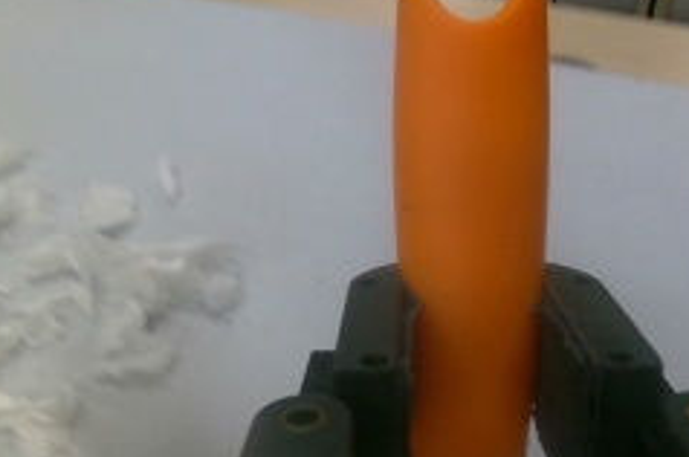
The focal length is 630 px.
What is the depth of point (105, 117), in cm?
33.0
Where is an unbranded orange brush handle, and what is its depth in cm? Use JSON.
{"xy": [470, 125], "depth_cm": 8.3}
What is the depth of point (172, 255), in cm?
25.1
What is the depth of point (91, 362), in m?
0.222
